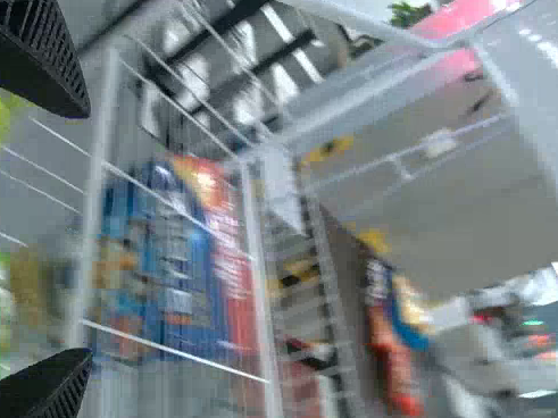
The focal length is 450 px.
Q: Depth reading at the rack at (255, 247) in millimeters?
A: about 593 mm
